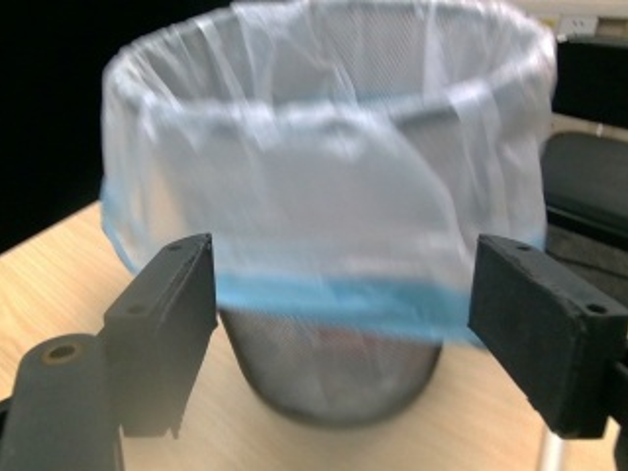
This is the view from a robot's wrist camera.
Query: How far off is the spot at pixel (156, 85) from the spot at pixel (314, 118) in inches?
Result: 6.1
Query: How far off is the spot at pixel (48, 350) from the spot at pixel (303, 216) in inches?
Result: 4.5
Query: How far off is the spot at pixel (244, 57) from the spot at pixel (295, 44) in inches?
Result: 1.6
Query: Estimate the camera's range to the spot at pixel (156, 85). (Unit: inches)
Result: 10.3
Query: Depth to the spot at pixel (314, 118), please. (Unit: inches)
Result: 6.0
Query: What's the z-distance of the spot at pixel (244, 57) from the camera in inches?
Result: 12.9
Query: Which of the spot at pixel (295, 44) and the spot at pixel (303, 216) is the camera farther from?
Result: spot at pixel (295, 44)
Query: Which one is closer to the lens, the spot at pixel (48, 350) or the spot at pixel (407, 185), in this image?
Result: spot at pixel (48, 350)
